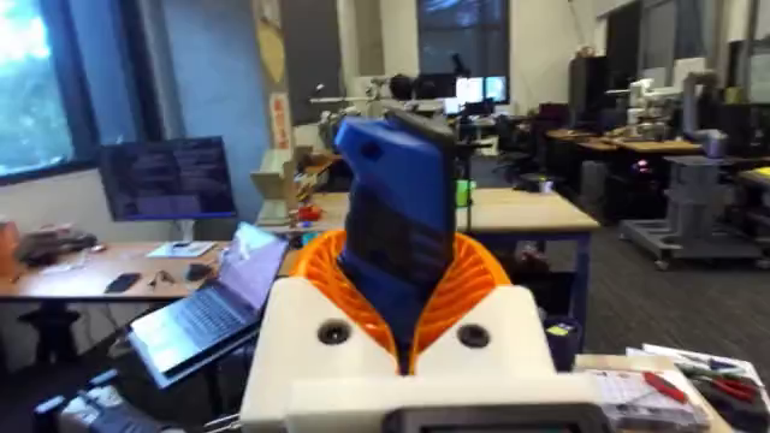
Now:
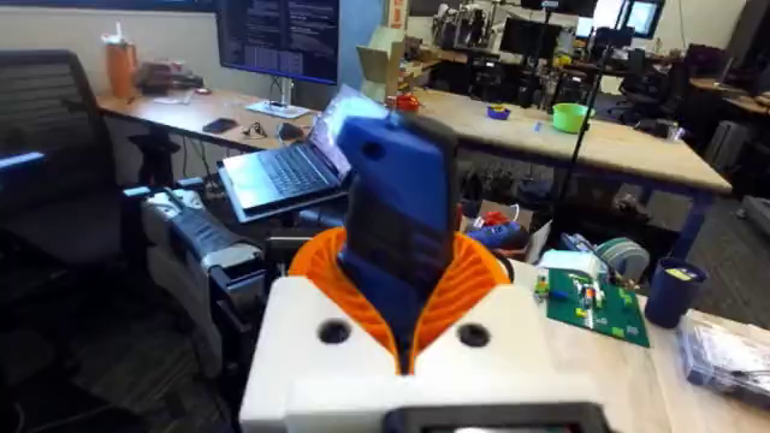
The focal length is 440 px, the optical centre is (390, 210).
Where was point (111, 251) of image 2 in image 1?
out of view
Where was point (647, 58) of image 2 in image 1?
[511, 120]
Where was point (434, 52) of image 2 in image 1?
[327, 155]
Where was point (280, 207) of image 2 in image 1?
[201, 360]
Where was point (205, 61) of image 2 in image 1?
[95, 220]
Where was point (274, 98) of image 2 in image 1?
[176, 239]
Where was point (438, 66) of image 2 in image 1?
[333, 166]
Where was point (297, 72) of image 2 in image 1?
[195, 211]
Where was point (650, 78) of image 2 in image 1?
[518, 137]
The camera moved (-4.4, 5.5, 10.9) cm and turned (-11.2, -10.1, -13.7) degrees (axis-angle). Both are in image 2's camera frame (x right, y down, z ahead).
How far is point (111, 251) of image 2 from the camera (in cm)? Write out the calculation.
In image 1: out of view, so can't triangulate
Depth ≈ 146.9 cm
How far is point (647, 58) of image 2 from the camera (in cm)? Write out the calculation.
In image 1: (511, 120)
Lens distortion: small
Corrected for the turn = (511, 120) rotated by (11.2, 10.1, 13.7) degrees = (641, 62)
Parallax in x = 641 - 647 = -6 px, too small to triangulate
Depth ≈ 716.6 cm
